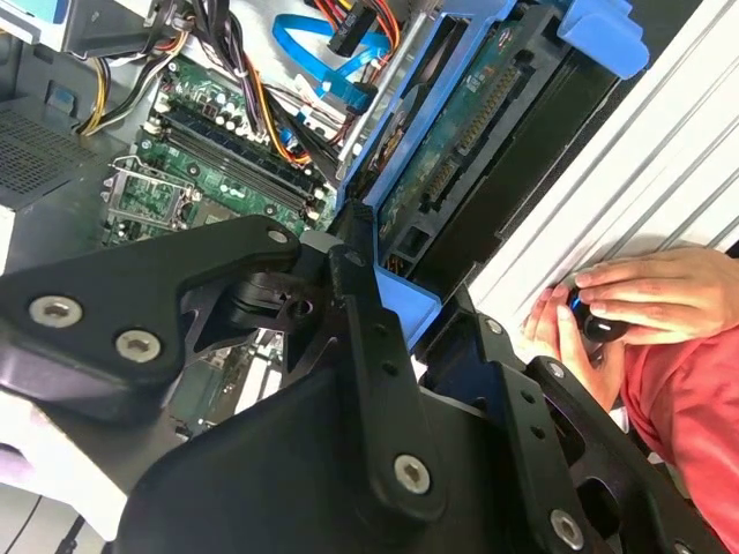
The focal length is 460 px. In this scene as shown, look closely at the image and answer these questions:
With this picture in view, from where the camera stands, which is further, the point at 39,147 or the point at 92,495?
the point at 39,147

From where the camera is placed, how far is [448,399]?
0.299ft

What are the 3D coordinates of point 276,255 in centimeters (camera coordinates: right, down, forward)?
(-2.1, -0.4, 10.5)

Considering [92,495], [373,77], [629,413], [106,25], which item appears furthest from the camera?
[629,413]

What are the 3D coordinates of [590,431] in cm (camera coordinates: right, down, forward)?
(5.0, 3.5, 10.1)

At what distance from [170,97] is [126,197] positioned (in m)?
0.106

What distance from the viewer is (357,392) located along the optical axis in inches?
2.85

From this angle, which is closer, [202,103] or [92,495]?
[92,495]

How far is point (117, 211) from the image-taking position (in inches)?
15.84

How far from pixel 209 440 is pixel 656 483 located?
8.4 centimetres

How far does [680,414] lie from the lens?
617mm

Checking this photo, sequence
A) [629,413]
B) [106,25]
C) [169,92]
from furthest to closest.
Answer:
[629,413], [169,92], [106,25]

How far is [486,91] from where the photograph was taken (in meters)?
0.110

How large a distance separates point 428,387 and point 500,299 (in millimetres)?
387

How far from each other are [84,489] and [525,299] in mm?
477

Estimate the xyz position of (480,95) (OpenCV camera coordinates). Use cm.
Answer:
(2.8, -4.4, 11.2)

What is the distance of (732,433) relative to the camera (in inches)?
21.81

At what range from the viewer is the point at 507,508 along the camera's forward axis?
7.1 centimetres

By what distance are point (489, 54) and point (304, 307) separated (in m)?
0.080

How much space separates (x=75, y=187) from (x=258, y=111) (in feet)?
0.488

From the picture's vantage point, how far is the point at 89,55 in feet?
0.796

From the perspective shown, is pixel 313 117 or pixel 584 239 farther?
pixel 584 239

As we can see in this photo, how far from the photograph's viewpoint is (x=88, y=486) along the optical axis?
0.060m
